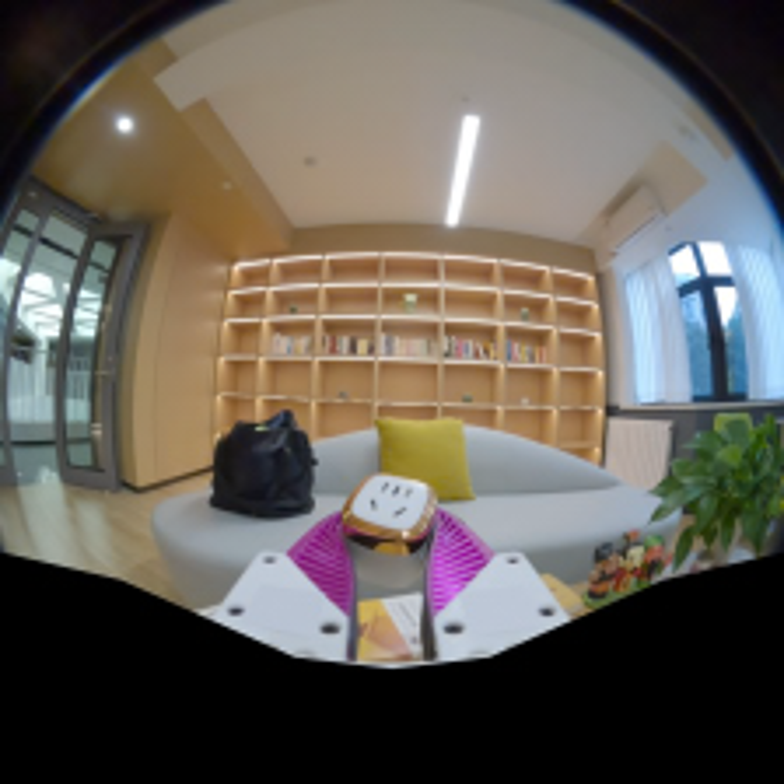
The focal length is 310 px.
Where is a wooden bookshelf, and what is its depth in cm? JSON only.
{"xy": [337, 341], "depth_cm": 286.4}
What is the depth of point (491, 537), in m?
0.832
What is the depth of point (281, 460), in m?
0.920
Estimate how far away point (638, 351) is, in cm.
240.3
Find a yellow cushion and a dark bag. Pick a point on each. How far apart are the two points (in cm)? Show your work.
Yellow cushion: pixel (425, 449), depth ≈ 126.7 cm
Dark bag: pixel (260, 470), depth ≈ 86.7 cm
Gap in the image plane ≈ 54.6 cm
Depth gap = 126.7 - 86.7 = 40.0 cm
Total distance = √(gap in the image plane² + depth gap²) = √(54.6² + 40.0²) = 67.7 cm
